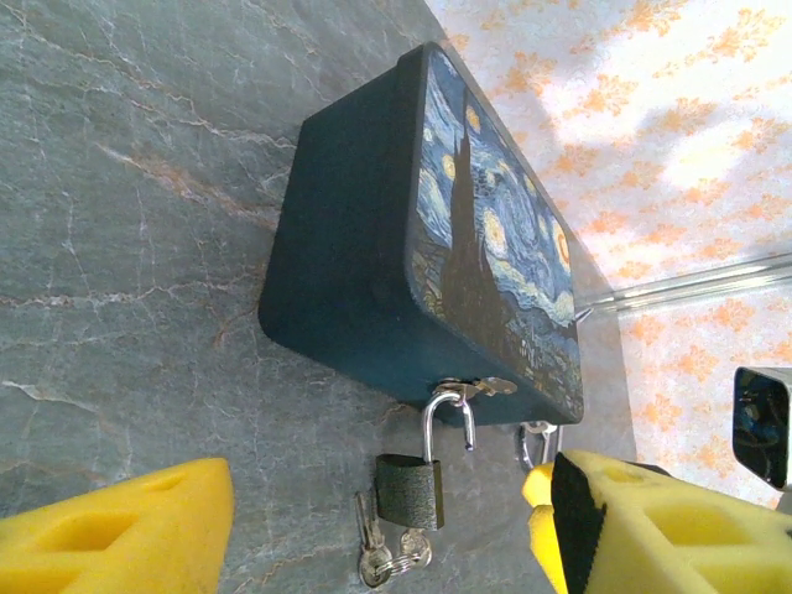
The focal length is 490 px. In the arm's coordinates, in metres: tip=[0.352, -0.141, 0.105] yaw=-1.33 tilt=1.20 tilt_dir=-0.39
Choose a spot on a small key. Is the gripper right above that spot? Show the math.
Small key: at (423, 542)
Where the gripper would land: (137, 487)
Error right in the picture ≈ 0.135 m
Error up in the picture ≈ -0.022 m
Picture right, in the arm's axes = (cos(yaw), sin(yaw)) = (cos(-1.33), sin(-1.33)) = (0.238, -0.971)
Picture up, in the arm's axes = (-sin(yaw), cos(yaw)) = (0.971, 0.238)
Move = error right · picture right + error up · picture up = 0.135 · (0.238, -0.971) + (-0.022) · (0.971, 0.238) = (0.011, -0.136) m
Target = tip + move = (0.352, -0.141) + (0.011, -0.136) = (0.363, -0.277) m
Distance to move = √(0.011² + (-0.136)²) = 0.136 m
Lined up (within 0.02 m)? 0.136 ≥ 0.02, so no
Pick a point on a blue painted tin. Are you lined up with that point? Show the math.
Blue painted tin: at (373, 248)
Where the gripper would land: (137, 487)
Error right in the picture ≈ 0.032 m
Error up in the picture ≈ 0.075 m
Picture right, in the arm's axes = (cos(yaw), sin(yaw)) = (cos(-1.33), sin(-1.33)) = (0.238, -0.971)
Picture up, in the arm's axes = (-sin(yaw), cos(yaw)) = (0.971, 0.238)
Move = error right · picture right + error up · picture up = 0.032 · (0.238, -0.971) + 0.075 · (0.971, 0.238) = (0.080, -0.013) m
Target = tip + move = (0.352, -0.141) + (0.080, -0.013) = (0.432, -0.154) m
Distance to move = √(0.080² + (-0.013)²) = 0.081 m
Lined up (within 0.02 m)? 0.081 ≥ 0.02, so no
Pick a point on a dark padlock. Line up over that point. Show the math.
Dark padlock: at (408, 489)
Where the gripper would land: (137, 487)
Error right in the picture ≈ 0.107 m
Error up in the picture ≈ 0.001 m
Picture right, in the arm's axes = (cos(yaw), sin(yaw)) = (cos(-1.33), sin(-1.33)) = (0.238, -0.971)
Picture up, in the arm's axes = (-sin(yaw), cos(yaw)) = (0.971, 0.238)
Move = error right · picture right + error up · picture up = 0.107 · (0.238, -0.971) + 0.001 · (0.971, 0.238) = (0.026, -0.104) m
Target = tip + move = (0.352, -0.141) + (0.026, -0.104) = (0.378, -0.245) m
Distance to move = √(0.026² + (-0.104)²) = 0.107 m
Lined up before the move (within 0.02 m)? 0.107 ≥ 0.02, so no
